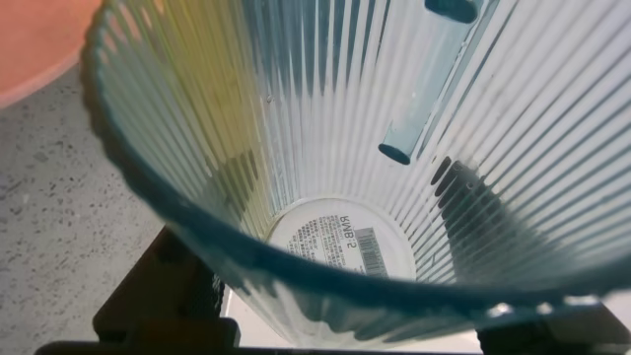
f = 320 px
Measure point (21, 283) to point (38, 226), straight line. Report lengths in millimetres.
35 millimetres
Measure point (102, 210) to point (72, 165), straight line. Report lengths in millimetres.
47 millimetres
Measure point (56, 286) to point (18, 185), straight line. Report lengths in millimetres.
84 millimetres
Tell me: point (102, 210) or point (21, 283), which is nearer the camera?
Point (21, 283)
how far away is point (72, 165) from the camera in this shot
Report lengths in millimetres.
178 millimetres
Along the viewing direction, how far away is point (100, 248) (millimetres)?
229 millimetres
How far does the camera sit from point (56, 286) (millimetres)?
203 millimetres
